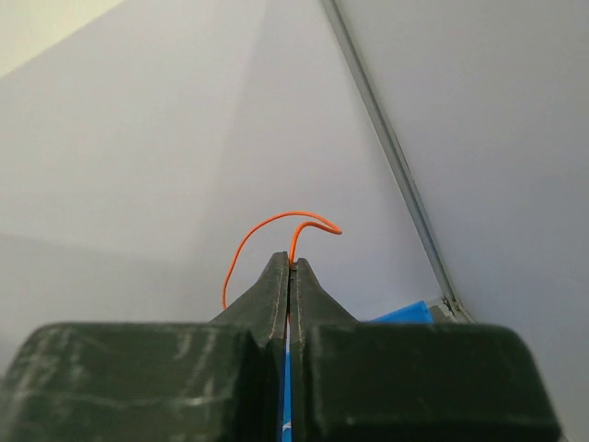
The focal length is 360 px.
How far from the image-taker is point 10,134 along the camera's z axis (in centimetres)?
76.6

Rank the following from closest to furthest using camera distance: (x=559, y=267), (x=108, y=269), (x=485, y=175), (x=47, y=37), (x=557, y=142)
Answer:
(x=557, y=142)
(x=559, y=267)
(x=485, y=175)
(x=47, y=37)
(x=108, y=269)

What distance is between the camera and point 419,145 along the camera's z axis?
668 mm

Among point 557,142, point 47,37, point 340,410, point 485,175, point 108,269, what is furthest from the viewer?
point 108,269

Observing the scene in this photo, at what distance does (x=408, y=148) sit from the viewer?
2.431ft

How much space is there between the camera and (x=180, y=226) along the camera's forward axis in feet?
2.822

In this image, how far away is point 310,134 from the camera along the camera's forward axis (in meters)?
0.799

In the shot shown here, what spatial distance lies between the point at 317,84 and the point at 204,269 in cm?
51.3

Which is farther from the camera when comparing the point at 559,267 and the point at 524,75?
the point at 559,267

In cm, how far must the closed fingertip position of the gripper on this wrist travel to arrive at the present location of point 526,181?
34.8

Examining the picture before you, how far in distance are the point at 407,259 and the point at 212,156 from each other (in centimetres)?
54.3

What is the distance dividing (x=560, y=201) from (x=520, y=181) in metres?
0.056

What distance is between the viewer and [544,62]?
0.288m

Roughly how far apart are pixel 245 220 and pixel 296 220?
12.3 centimetres

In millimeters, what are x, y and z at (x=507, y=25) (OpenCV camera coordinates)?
(183, -169, 308)

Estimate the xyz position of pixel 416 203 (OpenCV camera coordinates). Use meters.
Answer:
(0.281, -0.041, 0.839)

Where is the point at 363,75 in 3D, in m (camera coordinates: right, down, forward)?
(0.141, -0.301, 0.742)

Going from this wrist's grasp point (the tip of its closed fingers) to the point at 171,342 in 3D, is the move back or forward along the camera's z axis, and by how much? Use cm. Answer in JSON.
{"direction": "back", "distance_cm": 11.6}

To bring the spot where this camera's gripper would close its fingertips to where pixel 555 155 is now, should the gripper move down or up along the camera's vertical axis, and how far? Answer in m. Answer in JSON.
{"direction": "up", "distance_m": 0.078}

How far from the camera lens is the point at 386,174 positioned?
2.752 feet

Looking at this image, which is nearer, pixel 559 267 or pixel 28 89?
pixel 559 267

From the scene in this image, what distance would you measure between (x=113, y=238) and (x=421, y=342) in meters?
0.943

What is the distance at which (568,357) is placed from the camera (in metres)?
0.456

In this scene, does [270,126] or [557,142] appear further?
[270,126]

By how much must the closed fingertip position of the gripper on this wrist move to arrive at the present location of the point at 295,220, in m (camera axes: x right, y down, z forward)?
(0.003, -0.018, 0.718)

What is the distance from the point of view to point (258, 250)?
35.09 inches

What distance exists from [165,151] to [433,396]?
0.841 meters
